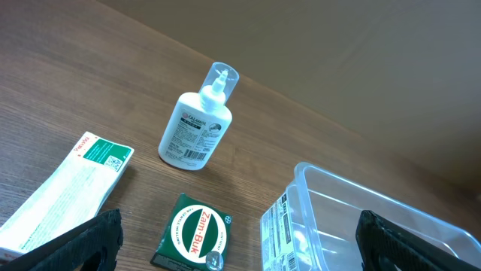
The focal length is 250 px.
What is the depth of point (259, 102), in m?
0.555
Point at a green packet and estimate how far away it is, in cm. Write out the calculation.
Position in the image: (198, 229)
Edge pixels: (165, 227), (225, 254)
Size in the image = sqrt((225 - 165)^2 + (254 - 227)^2) = 66 px
Physical size ≈ 6.1 cm
Depth = focal length * physical size / size in the image = 250 * 6.1 / 66 = 23.1 cm
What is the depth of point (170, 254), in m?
0.208
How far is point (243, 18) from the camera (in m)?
0.540
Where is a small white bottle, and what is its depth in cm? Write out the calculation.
Position in the image: (201, 119)
Edge pixels: (177, 103), (226, 128)
Size in the image = sqrt((226 - 177)^2 + (128 - 103)^2) = 55 px
Physical size ≈ 6.0 cm
Depth = focal length * physical size / size in the image = 250 * 6.0 / 55 = 27.3 cm
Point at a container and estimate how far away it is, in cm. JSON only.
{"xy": [310, 220], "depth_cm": 21.4}
